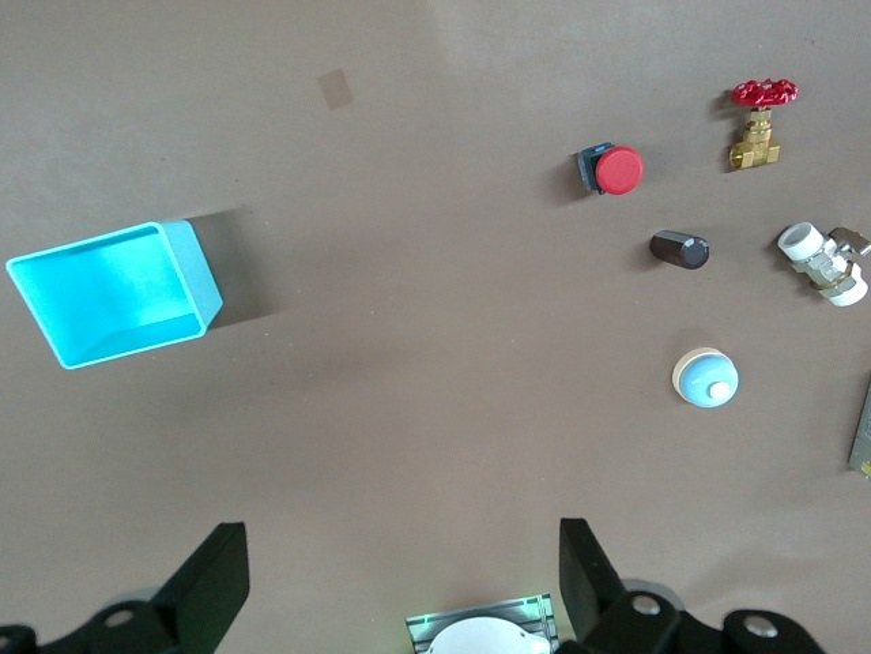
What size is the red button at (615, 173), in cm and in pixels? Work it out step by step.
True size ≈ 4.0 cm
Edges: (601, 188), (637, 152)
Size in the image = √((637 − 601)² + (188 − 152)²) = 51 px
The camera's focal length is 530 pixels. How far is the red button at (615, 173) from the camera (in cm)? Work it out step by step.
Depth = focal length × true size ÷ size in the image = 530 × 4.0 ÷ 51 = 41.6 cm
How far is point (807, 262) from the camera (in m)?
0.508
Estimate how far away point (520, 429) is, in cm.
60.5
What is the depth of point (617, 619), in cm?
10.1
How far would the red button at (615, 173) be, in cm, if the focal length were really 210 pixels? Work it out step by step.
Depth = focal length × true size ÷ size in the image = 210 × 4.0 ÷ 51 = 16.5 cm
